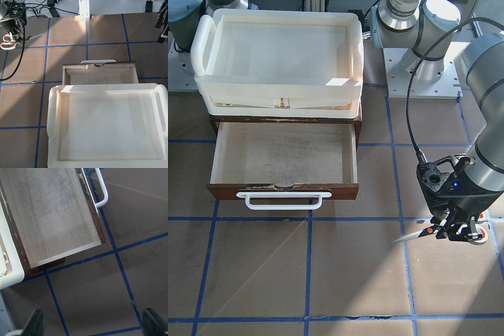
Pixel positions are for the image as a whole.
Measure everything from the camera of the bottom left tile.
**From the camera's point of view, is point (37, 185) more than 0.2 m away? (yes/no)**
yes

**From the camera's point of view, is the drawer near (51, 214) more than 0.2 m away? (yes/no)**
yes

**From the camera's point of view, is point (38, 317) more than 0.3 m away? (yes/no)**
no

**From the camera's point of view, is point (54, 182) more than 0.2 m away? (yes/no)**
yes

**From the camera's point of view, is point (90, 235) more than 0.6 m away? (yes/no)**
no

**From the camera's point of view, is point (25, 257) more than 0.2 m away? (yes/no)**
yes

